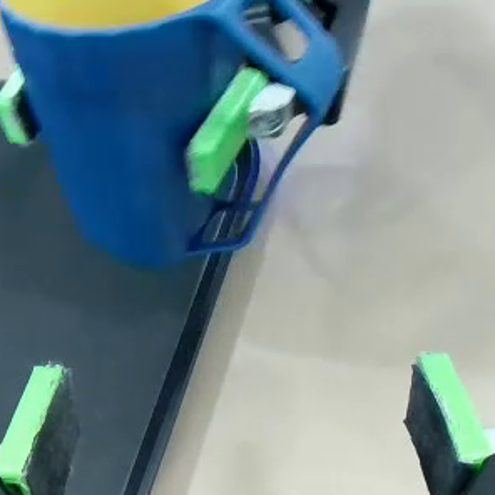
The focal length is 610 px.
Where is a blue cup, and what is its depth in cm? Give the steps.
Position in the image: (126, 5)
Edge pixels: (39, 122), (323, 32)
Size in the image = √((323 - 39)² + (122 - 32)²) = 298 px
Actual size ≈ 9.4 cm
Distance from the camera = focal length · actual size / size in the image = 610 · 9.4 / 298 = 19.2 cm
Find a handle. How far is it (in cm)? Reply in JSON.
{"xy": [315, 76], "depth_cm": 17.8}
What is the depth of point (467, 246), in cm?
31.9
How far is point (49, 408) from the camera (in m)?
0.120
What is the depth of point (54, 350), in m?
0.298
